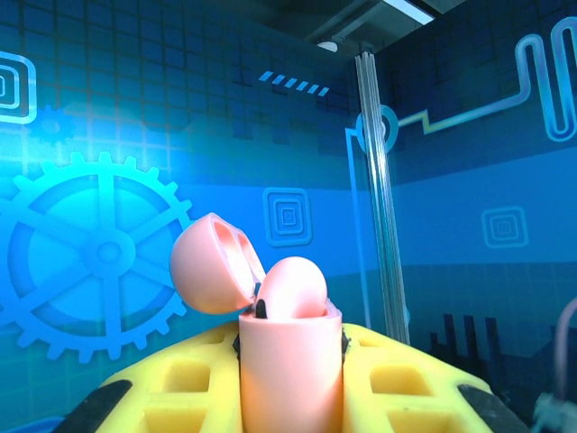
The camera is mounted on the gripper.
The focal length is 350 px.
nearer to lens (the open salmon case at column 291, row 362 / the spot at pixel column 552, row 123): open salmon case at column 291, row 362
nearer to lens (the spot at pixel column 185, row 185 / the spot at pixel column 353, row 400): spot at pixel column 353, row 400
nearer to lens (the spot at pixel column 453, row 128 / the spot at pixel column 263, row 323): spot at pixel column 263, row 323
nearer to lens (the spot at pixel column 257, row 96 / the spot at pixel column 92, row 88): spot at pixel column 92, row 88
the open salmon case at column 291, row 362 to the spot at pixel column 257, row 96 dist (inches): 27.0
